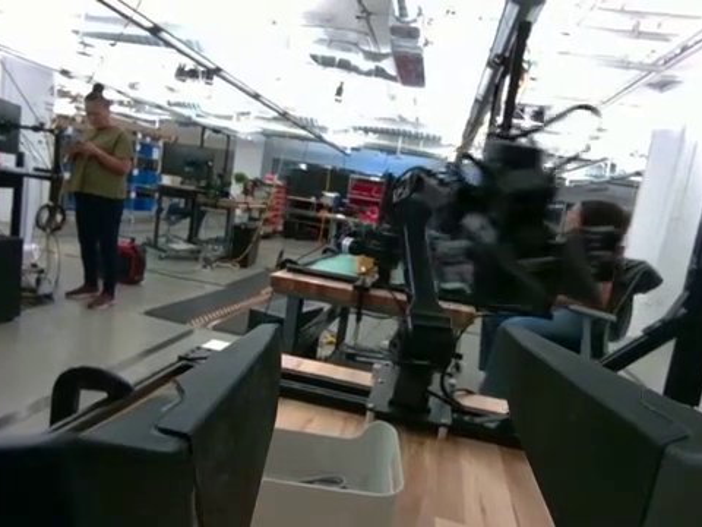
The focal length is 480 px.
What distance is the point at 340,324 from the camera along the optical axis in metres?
2.708

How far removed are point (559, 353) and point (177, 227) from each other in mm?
5932

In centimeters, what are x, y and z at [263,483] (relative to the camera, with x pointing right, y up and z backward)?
(-7.2, -18.1, -38.8)

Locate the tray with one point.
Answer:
(328, 476)

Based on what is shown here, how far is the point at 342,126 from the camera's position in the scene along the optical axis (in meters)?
5.204

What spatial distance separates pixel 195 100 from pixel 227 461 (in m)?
5.881

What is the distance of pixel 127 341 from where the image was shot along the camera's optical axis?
307.7cm

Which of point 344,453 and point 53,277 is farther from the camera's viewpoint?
point 53,277

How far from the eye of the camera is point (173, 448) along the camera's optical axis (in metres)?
0.058

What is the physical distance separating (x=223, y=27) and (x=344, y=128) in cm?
158.5

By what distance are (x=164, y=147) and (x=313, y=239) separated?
1.974 metres

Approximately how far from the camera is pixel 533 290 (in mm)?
419

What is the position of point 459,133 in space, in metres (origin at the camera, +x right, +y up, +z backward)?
(1.151, 1.368, -4.993)

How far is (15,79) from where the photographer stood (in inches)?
170.00

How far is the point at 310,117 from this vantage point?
5.259 meters

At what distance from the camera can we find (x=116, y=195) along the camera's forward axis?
11.253 ft

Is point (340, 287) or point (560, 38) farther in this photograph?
point (560, 38)

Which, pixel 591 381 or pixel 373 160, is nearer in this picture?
pixel 591 381
